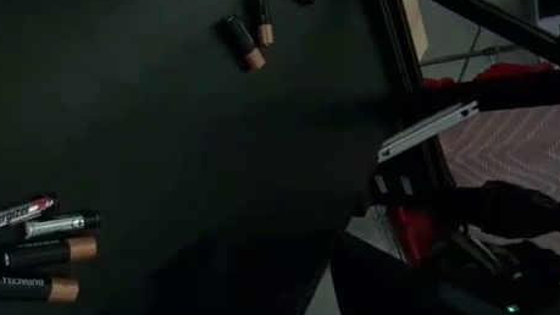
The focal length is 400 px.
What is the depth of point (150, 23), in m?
0.278
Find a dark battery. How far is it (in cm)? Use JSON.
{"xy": [59, 250], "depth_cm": 22.3}
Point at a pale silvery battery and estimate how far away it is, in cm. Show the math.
Position in the image: (81, 220)
Edges: (25, 230), (100, 217)
Size in pixels = √((100 - 25)² + (230 - 217)²) = 76 px
Actual size ≈ 4.3 cm
Distance from the camera = focal length · actual size / size in pixels = 400 · 4.3 / 76 = 22.6 cm
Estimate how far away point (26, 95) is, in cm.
21.9
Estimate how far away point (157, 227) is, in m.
0.285
